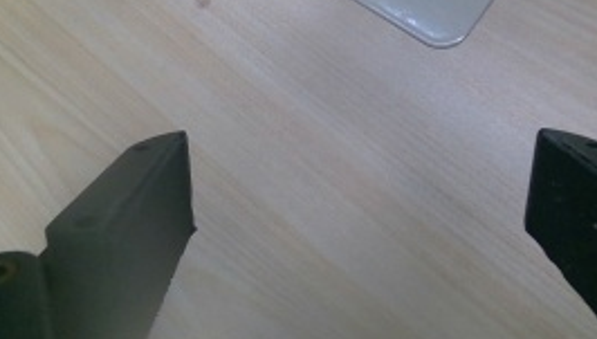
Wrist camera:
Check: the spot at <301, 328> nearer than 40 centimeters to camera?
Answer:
yes
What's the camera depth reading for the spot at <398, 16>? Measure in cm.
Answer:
16.5 centimeters
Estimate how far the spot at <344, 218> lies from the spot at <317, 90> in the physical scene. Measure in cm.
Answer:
4.5 centimeters
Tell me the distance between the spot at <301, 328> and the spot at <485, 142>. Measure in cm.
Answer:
8.5 centimeters
